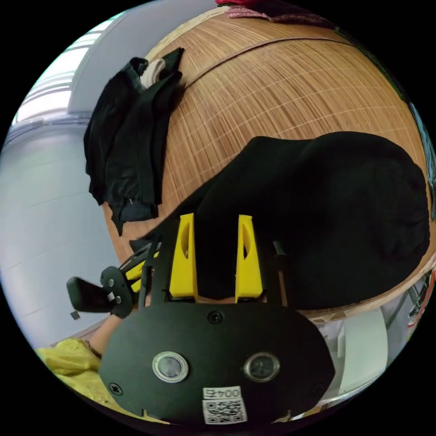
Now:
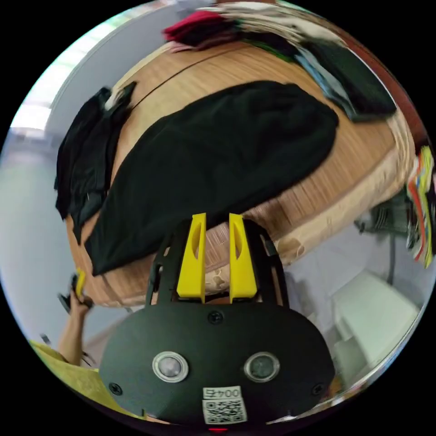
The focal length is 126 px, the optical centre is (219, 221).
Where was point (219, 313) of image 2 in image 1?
on the gripper
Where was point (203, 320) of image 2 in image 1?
on the gripper
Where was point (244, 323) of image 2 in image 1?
on the gripper
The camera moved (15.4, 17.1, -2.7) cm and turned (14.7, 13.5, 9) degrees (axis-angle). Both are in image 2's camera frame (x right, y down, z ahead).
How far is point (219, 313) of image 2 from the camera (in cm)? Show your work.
Same point in image 1: it moves with the camera, so can't triangulate
Estimated depth ~ 4.6 cm
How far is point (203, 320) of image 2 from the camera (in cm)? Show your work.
Same point in image 1: it moves with the camera, so can't triangulate
Estimated depth ~ 4.3 cm
